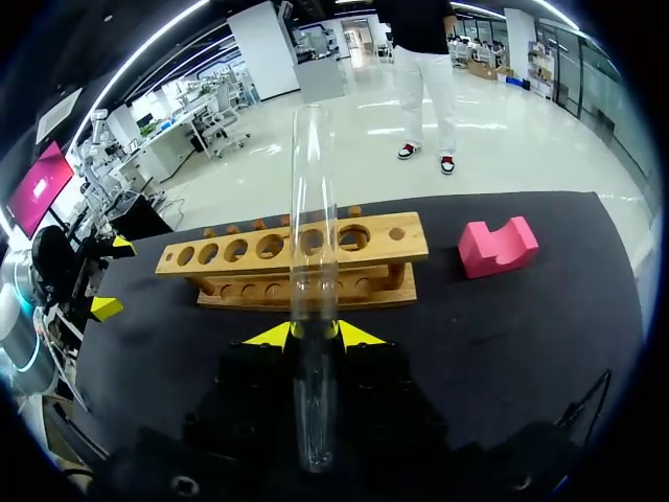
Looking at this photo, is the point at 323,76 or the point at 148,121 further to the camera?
the point at 148,121

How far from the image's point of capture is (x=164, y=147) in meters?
2.636

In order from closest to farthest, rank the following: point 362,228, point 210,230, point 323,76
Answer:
1. point 362,228
2. point 210,230
3. point 323,76

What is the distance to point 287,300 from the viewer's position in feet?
0.683

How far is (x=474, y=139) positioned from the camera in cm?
158.7

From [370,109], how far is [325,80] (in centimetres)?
110.7

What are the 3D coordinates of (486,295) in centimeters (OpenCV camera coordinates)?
(16.1, 5.1, 16.6)

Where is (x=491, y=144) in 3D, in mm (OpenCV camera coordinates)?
(1641, -949, 1490)

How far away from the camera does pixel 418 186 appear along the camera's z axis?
1375mm

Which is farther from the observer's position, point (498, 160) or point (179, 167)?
point (179, 167)

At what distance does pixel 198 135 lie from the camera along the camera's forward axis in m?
2.570

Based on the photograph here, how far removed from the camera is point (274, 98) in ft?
13.196

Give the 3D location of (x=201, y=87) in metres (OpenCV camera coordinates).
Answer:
(-2.339, -3.052, 3.032)

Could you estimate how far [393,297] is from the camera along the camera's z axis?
0.603ft

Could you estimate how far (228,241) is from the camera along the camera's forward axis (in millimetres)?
169

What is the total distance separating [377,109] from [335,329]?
293.8 centimetres

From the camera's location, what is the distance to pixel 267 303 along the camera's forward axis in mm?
213

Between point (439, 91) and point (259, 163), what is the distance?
1.792 metres

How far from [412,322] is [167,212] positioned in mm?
2711

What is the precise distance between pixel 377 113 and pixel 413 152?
3.490 feet

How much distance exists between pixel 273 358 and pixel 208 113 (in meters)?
3.575

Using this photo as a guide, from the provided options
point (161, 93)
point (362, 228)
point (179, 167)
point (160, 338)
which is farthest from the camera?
point (161, 93)

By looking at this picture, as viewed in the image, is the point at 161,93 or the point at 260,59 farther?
the point at 161,93
